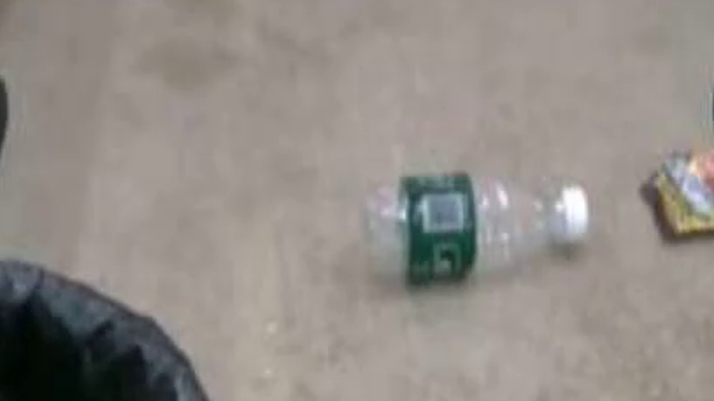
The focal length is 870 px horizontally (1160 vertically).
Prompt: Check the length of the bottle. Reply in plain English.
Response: I make the bottle about 6.9 inches.

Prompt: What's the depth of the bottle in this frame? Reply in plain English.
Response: Roughly 26.0 inches from the viewpoint.

